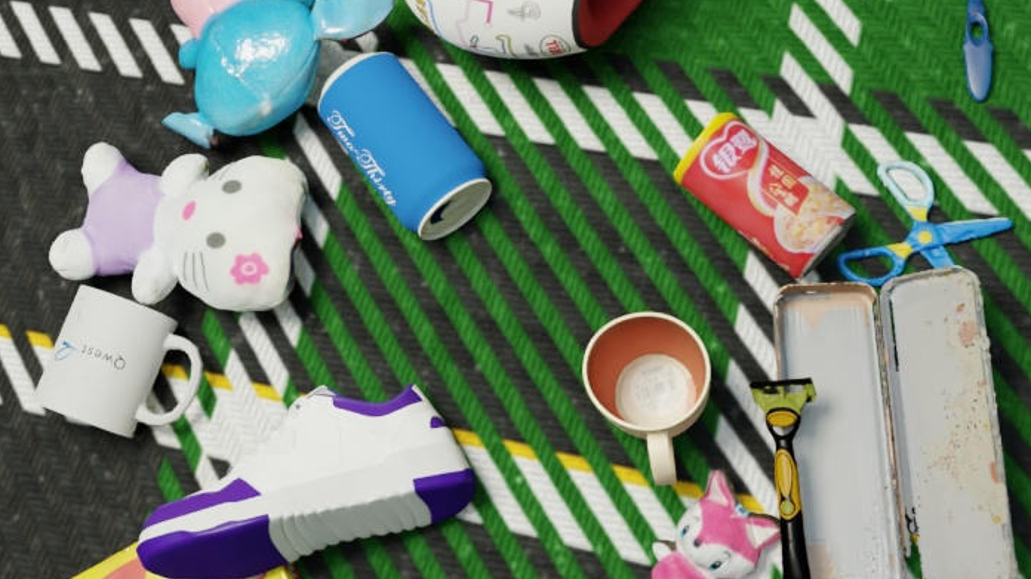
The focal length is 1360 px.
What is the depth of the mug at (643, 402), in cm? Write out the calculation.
Opposite edges: (658, 311), (658, 486)
Physical size ≈ 12.3 cm
Size in the image = 486 - 311 = 175 px
Depth = focal length * physical size / size in the image = 1360 * 12.3 / 175 = 95.6 cm
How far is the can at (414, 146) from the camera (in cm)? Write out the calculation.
Opposite edges: (339, 65), (464, 225)
Physical size ≈ 16.2 cm
Size in the image = sqrt((464 - 339)^2 + (225 - 65)^2) = 203 px
Depth = focal length * physical size / size in the image = 1360 * 16.2 / 203 = 108.5 cm
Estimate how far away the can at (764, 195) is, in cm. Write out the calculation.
Opposite edges: (696, 138), (831, 248)
Physical size ≈ 12.9 cm
Size in the image = sqrt((831 - 696)^2 + (248 - 138)^2) = 174 px
Depth = focal length * physical size / size in the image = 1360 * 12.9 / 174 = 100.8 cm
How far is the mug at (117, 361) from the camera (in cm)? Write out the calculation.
Opposite edges: (54, 342), (195, 395)
Physical size ≈ 11.9 cm
Size in the image = sqrt((195 - 54)^2 + (395 - 342)^2) = 151 px
Depth = focal length * physical size / size in the image = 1360 * 11.9 / 151 = 107.2 cm
